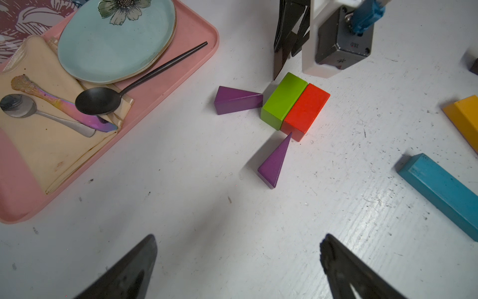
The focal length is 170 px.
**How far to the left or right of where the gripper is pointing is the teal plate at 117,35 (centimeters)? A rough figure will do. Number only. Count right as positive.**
-21

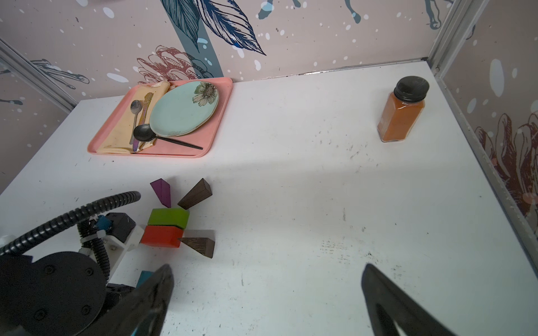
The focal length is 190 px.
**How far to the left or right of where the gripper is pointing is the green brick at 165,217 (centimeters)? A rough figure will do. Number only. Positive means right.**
-19

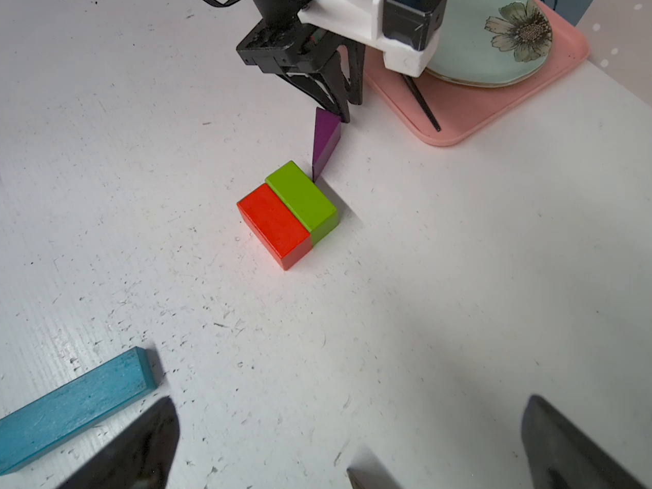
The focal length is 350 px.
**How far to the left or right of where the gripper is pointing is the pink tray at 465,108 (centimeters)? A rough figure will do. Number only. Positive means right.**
+12

